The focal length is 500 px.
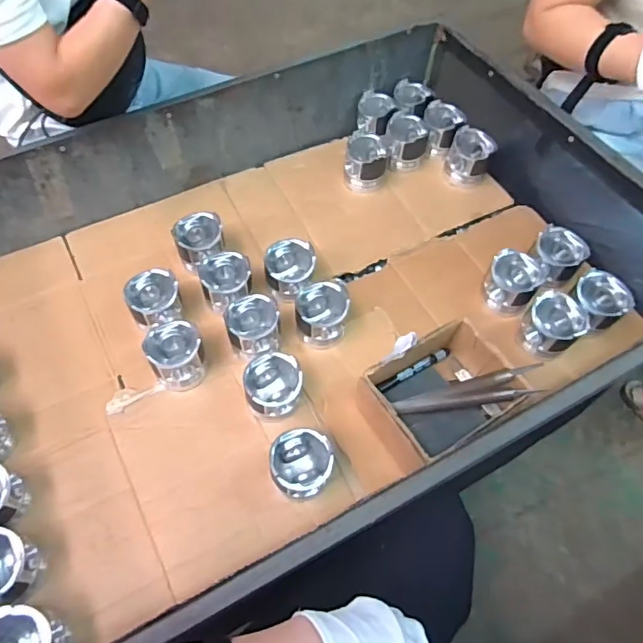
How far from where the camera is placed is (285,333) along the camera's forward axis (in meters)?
0.816

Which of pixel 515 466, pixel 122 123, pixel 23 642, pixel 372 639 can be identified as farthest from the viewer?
pixel 515 466

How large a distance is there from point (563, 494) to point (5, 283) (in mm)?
1252

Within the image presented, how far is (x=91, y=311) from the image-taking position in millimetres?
833

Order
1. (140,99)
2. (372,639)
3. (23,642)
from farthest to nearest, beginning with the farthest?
(140,99) > (23,642) > (372,639)

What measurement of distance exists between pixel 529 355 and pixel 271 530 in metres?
0.488

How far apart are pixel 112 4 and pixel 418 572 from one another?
84.9 centimetres

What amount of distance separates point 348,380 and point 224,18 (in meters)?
2.094

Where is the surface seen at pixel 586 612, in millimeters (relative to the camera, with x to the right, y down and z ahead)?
(537, 594, 1042)

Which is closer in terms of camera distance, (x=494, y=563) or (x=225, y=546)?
(x=225, y=546)

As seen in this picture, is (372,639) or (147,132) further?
(147,132)

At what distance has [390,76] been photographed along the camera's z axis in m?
1.029

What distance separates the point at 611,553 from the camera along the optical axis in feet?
3.649

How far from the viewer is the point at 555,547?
1112 mm

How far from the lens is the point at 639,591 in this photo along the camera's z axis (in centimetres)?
106.1

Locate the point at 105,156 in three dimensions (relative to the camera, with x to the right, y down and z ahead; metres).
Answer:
(-0.373, -0.285, 0.843)

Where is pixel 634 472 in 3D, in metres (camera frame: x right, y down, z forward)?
(0.755, 0.365, 1.249)

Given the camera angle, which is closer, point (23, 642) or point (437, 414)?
point (23, 642)

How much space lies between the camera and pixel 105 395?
2.457 feet

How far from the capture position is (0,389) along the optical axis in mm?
733

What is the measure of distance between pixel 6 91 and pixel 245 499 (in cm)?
73.8

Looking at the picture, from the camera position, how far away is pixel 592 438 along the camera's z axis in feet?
4.150

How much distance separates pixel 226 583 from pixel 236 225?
0.642 meters
